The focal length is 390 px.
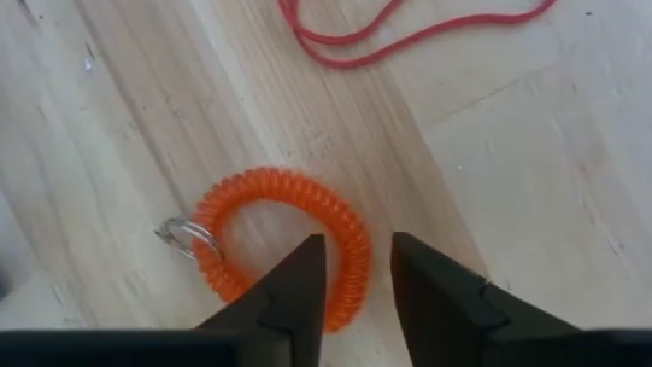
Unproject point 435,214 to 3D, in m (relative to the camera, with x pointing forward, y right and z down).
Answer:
(0.115, 0.032, 0.009)

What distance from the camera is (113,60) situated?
12.4 centimetres

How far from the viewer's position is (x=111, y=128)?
0.410 feet

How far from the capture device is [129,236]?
127mm

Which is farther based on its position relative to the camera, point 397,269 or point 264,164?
point 264,164

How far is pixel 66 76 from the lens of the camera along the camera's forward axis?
0.412 ft

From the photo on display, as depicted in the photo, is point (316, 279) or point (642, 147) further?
point (642, 147)

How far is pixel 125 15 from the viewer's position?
12.2cm

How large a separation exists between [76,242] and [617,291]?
0.168 metres

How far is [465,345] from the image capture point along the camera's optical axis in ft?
0.209

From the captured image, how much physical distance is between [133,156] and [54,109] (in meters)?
0.031

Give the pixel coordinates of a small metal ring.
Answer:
(193, 228)

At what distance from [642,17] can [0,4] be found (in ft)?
0.640

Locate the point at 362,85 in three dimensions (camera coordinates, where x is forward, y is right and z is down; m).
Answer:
(0.115, 0.011, -0.029)

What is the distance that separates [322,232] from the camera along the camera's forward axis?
0.120m

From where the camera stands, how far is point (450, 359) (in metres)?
0.069

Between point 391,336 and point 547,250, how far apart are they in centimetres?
5.3

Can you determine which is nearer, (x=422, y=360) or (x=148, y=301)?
(x=422, y=360)
